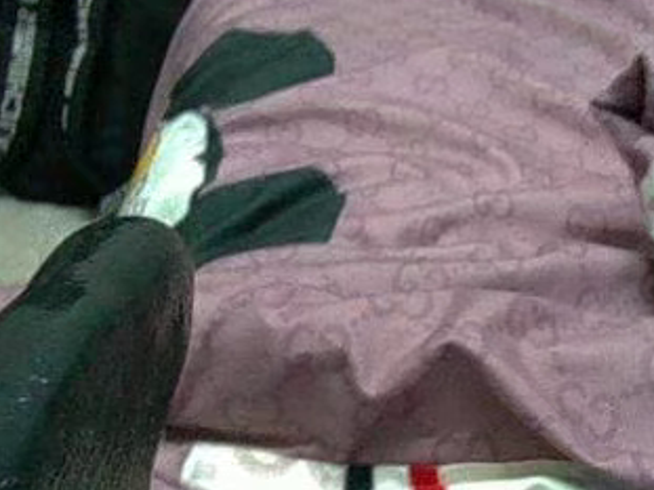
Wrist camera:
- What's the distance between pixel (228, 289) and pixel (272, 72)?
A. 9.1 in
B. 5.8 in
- A.
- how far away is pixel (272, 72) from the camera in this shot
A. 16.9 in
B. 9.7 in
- A.
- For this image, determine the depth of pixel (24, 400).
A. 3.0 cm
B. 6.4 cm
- B.
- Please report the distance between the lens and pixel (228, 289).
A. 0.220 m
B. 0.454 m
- A.
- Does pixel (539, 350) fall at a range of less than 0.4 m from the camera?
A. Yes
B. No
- A.
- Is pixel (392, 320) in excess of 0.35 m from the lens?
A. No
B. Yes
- A.
